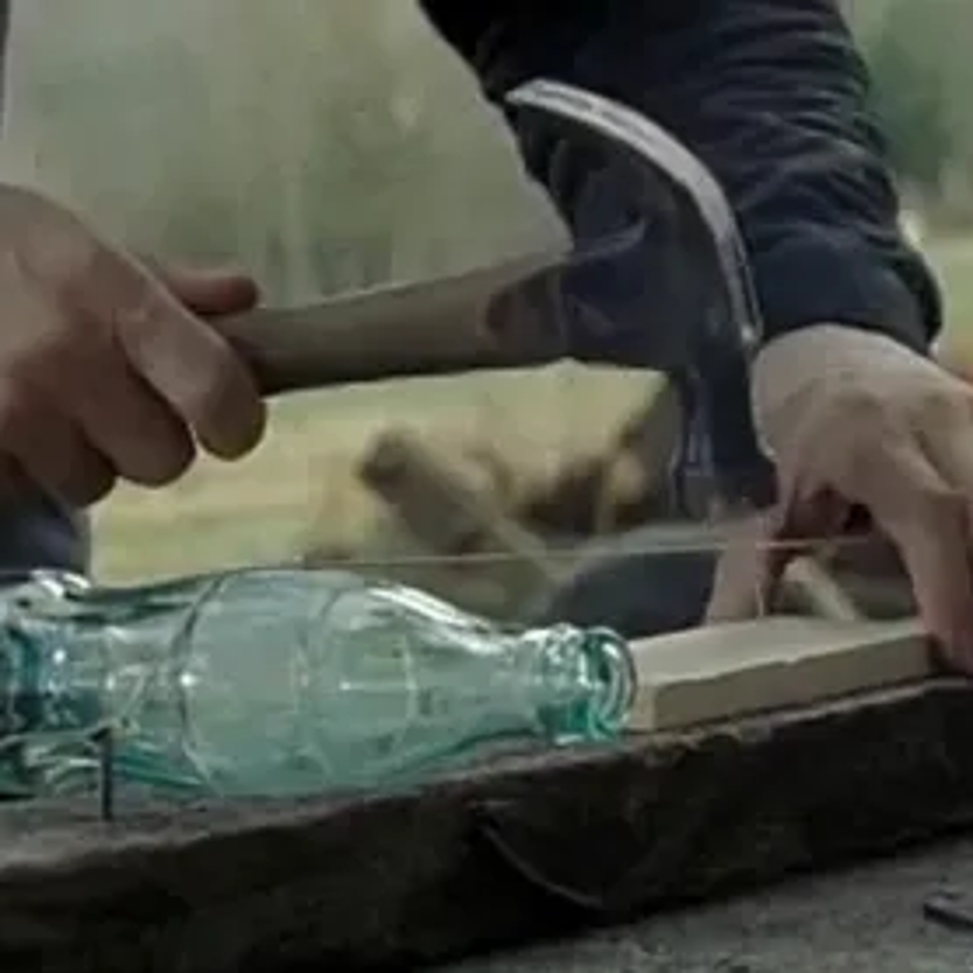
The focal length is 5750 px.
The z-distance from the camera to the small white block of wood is one hundred sixty-six centimetres.
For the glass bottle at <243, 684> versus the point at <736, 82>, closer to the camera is the glass bottle at <243, 684>.
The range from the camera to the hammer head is one hundred sixty centimetres.
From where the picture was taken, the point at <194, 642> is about one hundred fifty-five centimetres away.
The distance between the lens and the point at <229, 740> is one hundred fifty-three centimetres.
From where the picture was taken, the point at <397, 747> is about one hundred fifty-four centimetres away.
